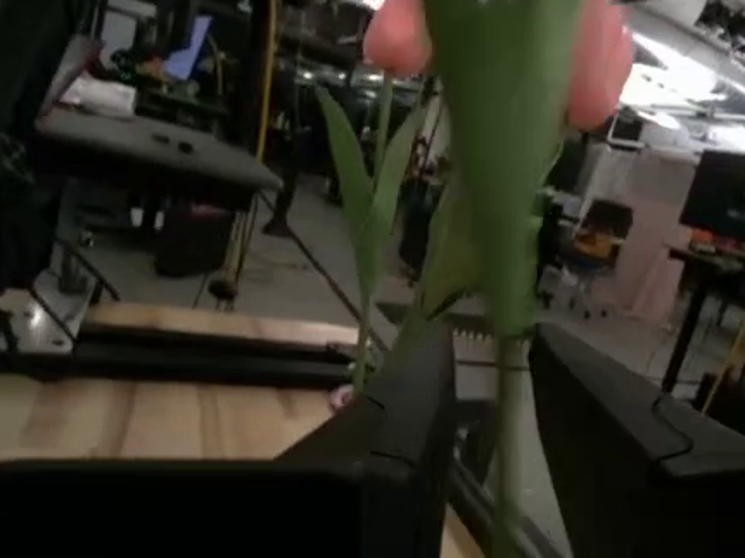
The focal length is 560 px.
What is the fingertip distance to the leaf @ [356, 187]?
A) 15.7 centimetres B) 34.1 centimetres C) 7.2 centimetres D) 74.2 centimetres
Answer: A
